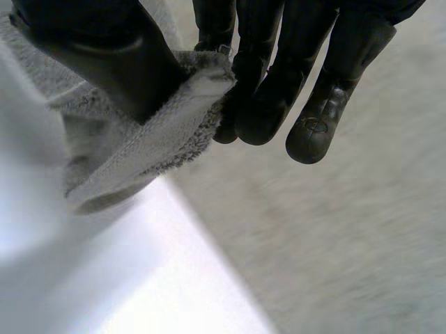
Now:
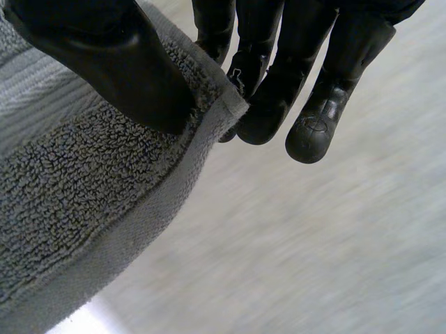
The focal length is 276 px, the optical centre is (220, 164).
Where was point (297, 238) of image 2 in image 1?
[398, 203]
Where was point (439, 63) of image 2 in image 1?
out of view
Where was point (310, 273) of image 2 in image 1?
[410, 238]
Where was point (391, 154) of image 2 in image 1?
out of view
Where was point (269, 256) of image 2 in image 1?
[367, 218]
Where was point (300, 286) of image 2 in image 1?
[398, 249]
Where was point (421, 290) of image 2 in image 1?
out of view
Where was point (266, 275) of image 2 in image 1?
[363, 236]
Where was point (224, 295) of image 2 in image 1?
[320, 250]
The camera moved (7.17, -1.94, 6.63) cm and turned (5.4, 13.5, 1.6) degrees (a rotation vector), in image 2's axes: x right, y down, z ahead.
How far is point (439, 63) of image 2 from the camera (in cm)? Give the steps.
In image 1: out of view, so can't triangulate
Depth by eye ≈ 52.8 cm
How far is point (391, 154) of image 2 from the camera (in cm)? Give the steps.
In image 1: out of view, so can't triangulate
Depth by eye ≈ 53.0 cm
